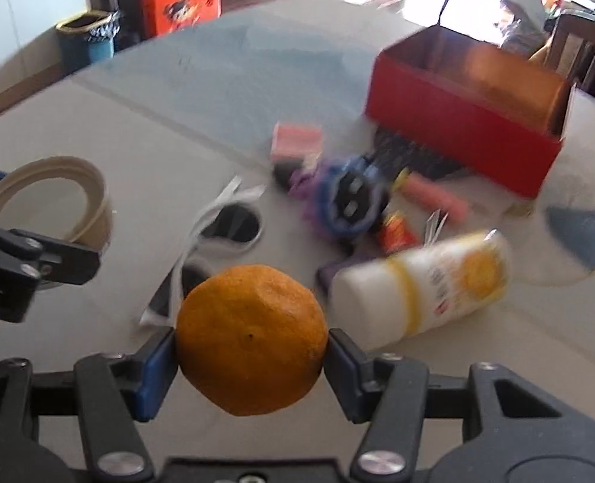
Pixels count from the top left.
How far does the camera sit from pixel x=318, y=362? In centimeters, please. 12.2 centimeters.
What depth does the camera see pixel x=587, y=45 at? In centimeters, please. 98.0 centimeters.
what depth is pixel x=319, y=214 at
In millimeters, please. 272 millimeters.
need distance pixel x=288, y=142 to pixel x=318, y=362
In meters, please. 0.259 meters.
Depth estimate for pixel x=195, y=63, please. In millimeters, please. 455 millimeters.
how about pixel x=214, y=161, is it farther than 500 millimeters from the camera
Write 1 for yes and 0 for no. 0
